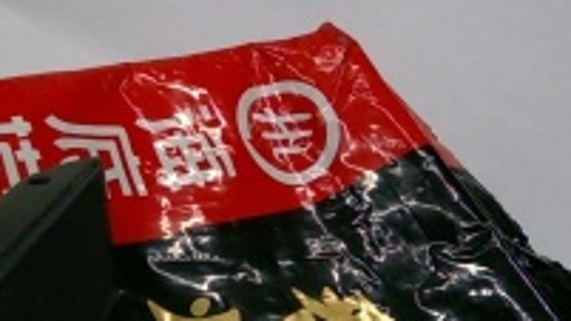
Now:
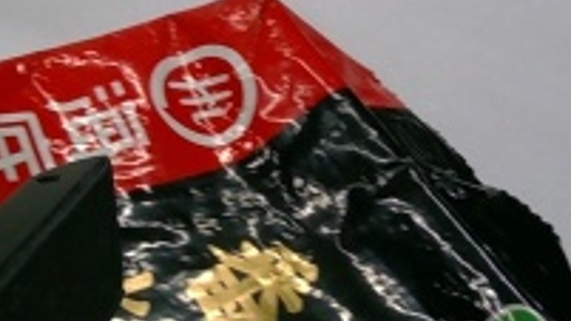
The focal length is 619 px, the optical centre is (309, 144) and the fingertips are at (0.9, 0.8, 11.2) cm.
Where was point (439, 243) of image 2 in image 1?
[520, 313]
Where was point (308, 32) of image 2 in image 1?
[385, 83]
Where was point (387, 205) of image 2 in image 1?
[469, 269]
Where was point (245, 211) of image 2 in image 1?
[325, 256]
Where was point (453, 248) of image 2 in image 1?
[533, 319]
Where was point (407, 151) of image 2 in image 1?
[485, 216]
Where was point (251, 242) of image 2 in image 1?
[332, 289]
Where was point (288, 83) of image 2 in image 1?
[373, 133]
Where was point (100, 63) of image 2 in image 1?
[188, 85]
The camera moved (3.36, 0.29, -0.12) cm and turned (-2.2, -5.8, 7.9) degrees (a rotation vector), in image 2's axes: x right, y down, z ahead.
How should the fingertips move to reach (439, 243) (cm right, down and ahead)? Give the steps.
Same point in image 1: (520, 313)
Lens distortion: small
With the camera's turn undone = (520, 313) rotated by (2.2, 5.8, -7.9) degrees = (611, 259)
Parallax in x = 611 - 439 = 172 px
Pixels from centre = 611 - 309 = 302 px
Depth = (focal length × move right - pixels from centre × move ahead) / parallax = (619 × 3.36 - 302 × (-0.12)) / 172 = (2079.84 - (-36.24)) / 172 = 2116.08 / 172 = 12.3 cm
Right of the camera = (x - centre x) × depth / focal length = (439 - 309) × 12.3 / 619 = 2.6 cm
Down from the camera = (y - centre y) × depth / focal length = (243 - 144) × 12.3 / 619 = 2.0 cm
Offset = (right, down, depth) - fingertips = (2.6, 2.0, 12.3) - (0.9, 0.8, 11.2) = (1.7, 1.2, 1.1) cm
Would the fingertips close on that exact spot? maybe
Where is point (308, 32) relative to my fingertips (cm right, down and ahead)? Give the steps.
Same point in image 1: (385, 83)
Lens distortion: small
With the camera's turn undone = (385, 83) rotated by (2.2, 5.8, -7.9) degrees = (439, 43)
Parallax in x = 439 - 308 = 131 px
Pixels from centre = 439 - 309 = 130 px
Depth = (focal length × move right - pixels from centre × move ahead) / parallax = (619 × 3.36 - 130 × (-0.12)) / 131 = (2079.84 - (-15.6)) / 131 = 2095.44 / 131 = 16.0 cm
Right of the camera = (x - centre x) × depth / focal length = (308 - 309) × 16.0 / 619 = 0.0 cm
Down from the camera = (y - centre y) × depth / focal length = (32 - 144) × 16.0 / 619 = -2.9 cm
Offset = (right, down, depth) - fingertips = (0.0, -2.9, 16.0) - (0.9, 0.8, 11.2) = (-0.9, -3.7, 4.8) cm
Would the fingertips close on that exact spot? no
